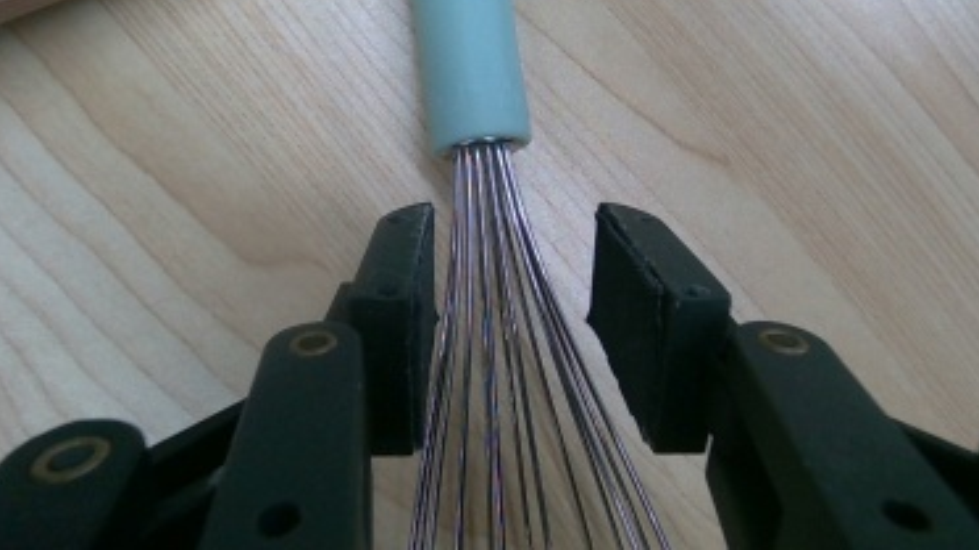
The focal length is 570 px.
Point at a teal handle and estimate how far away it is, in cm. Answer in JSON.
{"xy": [461, 25], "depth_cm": 11.4}
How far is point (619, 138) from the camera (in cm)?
14.7
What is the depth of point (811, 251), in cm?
15.3
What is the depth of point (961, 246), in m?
0.159
